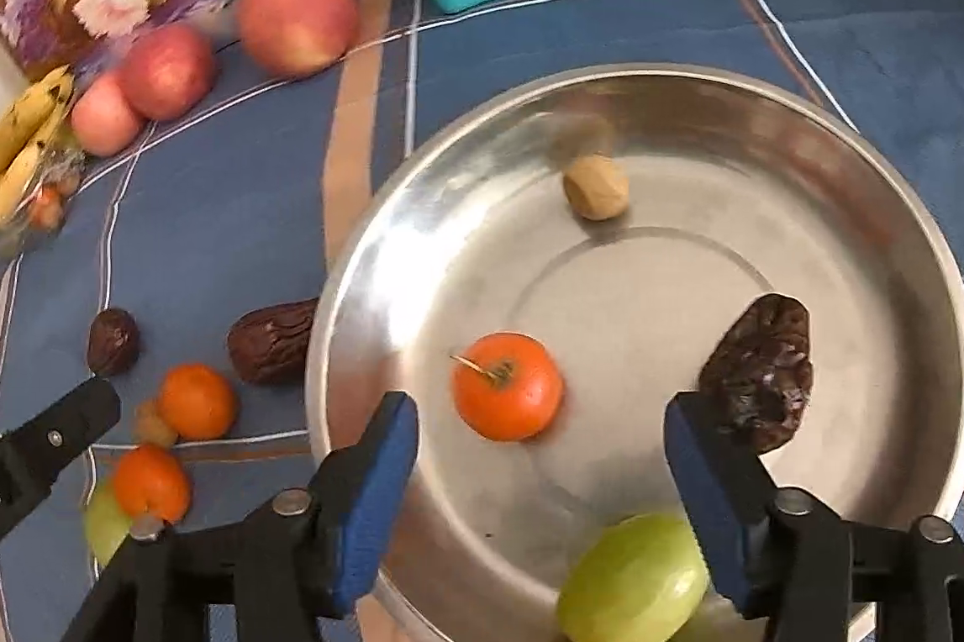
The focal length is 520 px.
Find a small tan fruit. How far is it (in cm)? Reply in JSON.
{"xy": [592, 183], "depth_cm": 19.3}
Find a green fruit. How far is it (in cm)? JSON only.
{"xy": [640, 581], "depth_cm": 12.1}
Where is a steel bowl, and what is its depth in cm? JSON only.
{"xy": [756, 195], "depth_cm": 19.4}
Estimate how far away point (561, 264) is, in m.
0.202
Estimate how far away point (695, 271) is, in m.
0.190
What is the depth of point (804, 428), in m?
0.158
